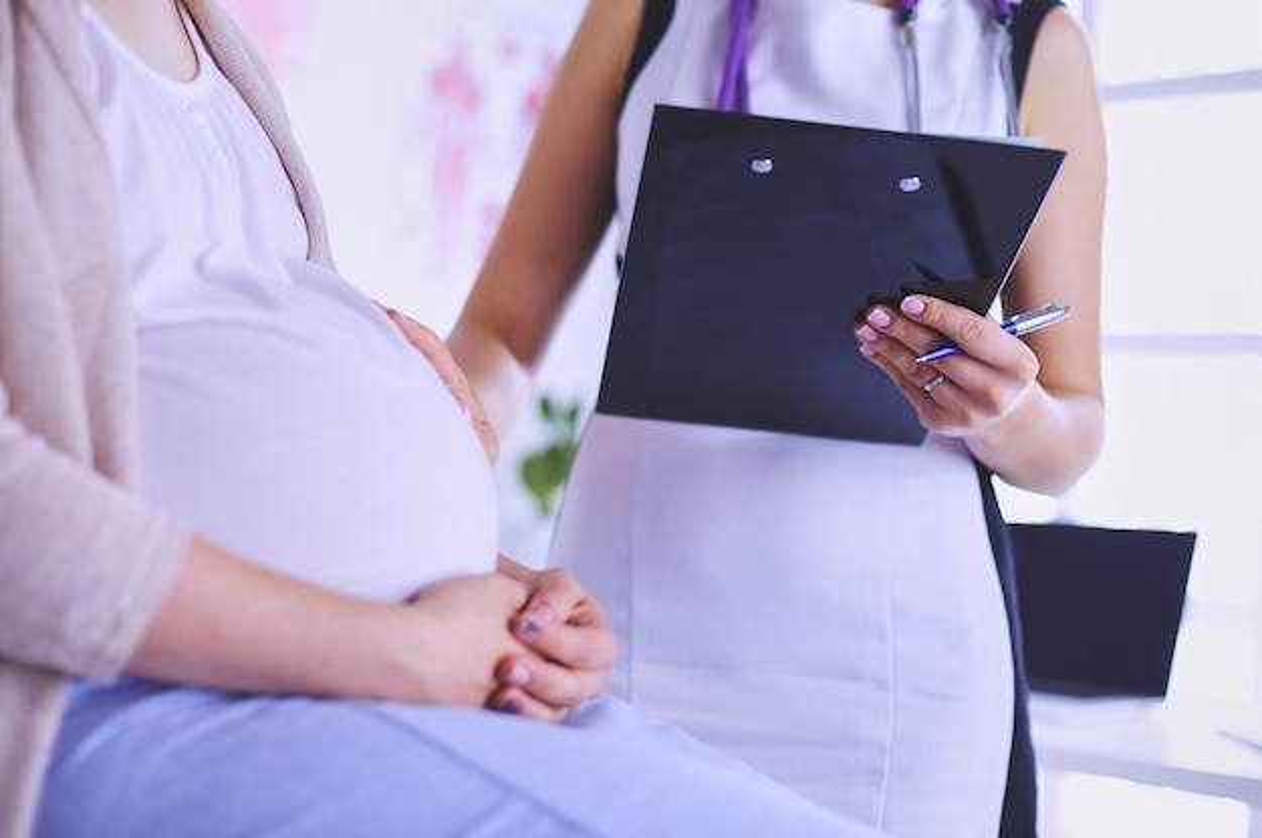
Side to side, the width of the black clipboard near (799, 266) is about 0.22 metres.
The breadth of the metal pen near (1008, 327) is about 0.01 metres.
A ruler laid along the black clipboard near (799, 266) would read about 0.31 metres.
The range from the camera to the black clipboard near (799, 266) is 1.35 metres.
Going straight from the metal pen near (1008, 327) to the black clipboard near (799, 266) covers 0.14 metres.
